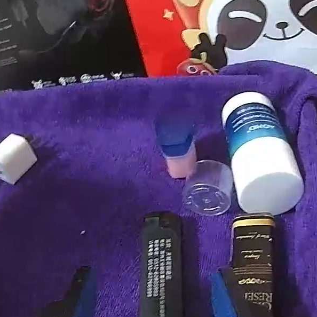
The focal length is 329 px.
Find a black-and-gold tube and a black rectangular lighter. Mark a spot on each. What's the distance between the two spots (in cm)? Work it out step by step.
Black-and-gold tube: pixel (251, 256), depth ≈ 14.9 cm
Black rectangular lighter: pixel (161, 283), depth ≈ 15.1 cm
Offset across the image ≈ 4.5 cm
Depth offset = 15.1 − 14.9 = 0.2 cm
Distance = √(offset across the image² + depth offset²) = √(4.5² + 0.2²) = 4.5 cm
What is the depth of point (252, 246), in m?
0.153
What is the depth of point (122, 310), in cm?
15.6
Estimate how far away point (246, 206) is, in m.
0.166
